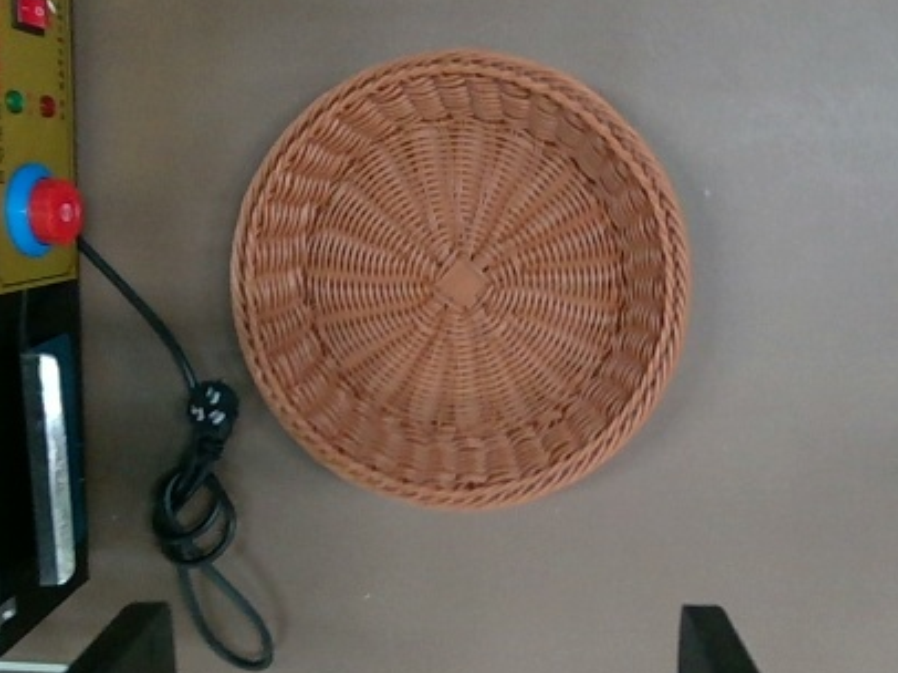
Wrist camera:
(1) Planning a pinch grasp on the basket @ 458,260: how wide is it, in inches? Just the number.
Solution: 11.4
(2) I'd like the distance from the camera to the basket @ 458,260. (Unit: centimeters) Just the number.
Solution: 58.0
